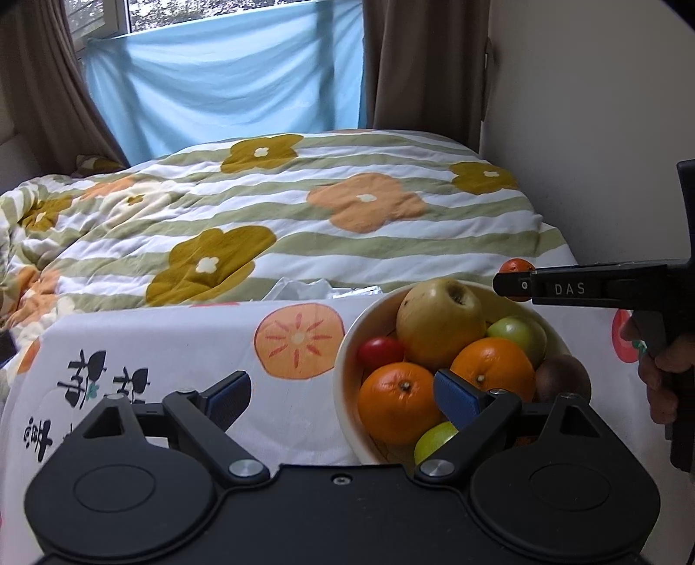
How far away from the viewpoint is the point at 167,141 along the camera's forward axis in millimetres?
1253

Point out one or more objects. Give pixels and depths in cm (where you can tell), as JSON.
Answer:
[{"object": "wall", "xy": [608, 130]}, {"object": "flowered quilt", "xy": [304, 217], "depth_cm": 72.6}, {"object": "cloth", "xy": [174, 348], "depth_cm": 27.8}, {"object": "small red tomato", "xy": [379, 352], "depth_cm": 23.6}, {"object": "brown kiwi", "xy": [563, 376], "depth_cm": 18.2}, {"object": "yellow apple", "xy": [439, 321], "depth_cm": 22.1}]

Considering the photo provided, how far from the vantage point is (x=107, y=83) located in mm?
947

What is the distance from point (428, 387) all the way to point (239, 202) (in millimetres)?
752

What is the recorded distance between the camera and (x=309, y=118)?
1319mm

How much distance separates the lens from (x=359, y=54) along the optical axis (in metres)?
1.120

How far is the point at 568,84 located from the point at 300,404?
1.078m

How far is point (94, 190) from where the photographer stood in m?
0.872

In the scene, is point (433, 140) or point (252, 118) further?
point (252, 118)

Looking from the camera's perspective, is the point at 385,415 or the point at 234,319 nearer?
the point at 385,415

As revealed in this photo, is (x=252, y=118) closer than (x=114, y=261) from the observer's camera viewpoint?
No

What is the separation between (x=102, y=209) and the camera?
798 millimetres

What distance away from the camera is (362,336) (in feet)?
0.828

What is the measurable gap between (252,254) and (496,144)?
1082 millimetres

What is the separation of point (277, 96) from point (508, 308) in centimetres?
139.7

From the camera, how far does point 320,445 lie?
220mm

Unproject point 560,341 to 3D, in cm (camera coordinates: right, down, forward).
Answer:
(18.7, 3.4, 23.1)

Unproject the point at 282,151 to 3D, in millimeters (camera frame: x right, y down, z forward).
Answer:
(-199, -501, 981)
